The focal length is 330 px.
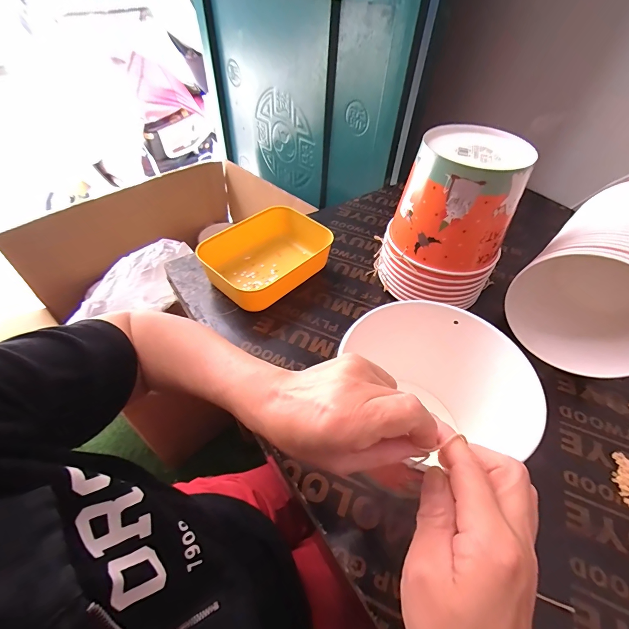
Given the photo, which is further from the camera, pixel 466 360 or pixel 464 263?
pixel 464 263

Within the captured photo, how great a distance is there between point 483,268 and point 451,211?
110 millimetres

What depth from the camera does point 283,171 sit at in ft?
3.34

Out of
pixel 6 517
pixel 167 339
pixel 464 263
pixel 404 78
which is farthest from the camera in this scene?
pixel 404 78

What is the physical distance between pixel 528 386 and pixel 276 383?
0.25m

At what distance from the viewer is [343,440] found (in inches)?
7.25

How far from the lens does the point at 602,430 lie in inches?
15.32

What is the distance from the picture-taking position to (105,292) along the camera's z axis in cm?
59.5

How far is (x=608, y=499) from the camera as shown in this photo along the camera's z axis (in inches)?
13.37

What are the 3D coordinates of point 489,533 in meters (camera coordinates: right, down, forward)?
(0.088, 0.111, 0.166)

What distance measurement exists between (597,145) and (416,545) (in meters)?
1.05

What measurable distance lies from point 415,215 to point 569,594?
1.342 ft

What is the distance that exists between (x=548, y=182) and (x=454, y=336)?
81.4cm

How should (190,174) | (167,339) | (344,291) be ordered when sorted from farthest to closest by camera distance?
(190,174)
(344,291)
(167,339)

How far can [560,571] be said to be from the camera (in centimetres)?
29.7

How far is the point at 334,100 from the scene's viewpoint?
75.1cm

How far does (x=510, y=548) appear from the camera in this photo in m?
0.16

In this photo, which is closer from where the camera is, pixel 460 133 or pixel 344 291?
pixel 460 133

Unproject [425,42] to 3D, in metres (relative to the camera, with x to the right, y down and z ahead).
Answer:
(0.198, -0.486, 0.587)

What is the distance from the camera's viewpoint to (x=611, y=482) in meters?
0.35

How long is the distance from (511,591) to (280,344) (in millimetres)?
343

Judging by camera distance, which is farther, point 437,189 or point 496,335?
point 437,189

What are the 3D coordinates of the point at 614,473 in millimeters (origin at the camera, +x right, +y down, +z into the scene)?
(325, 172, 355)
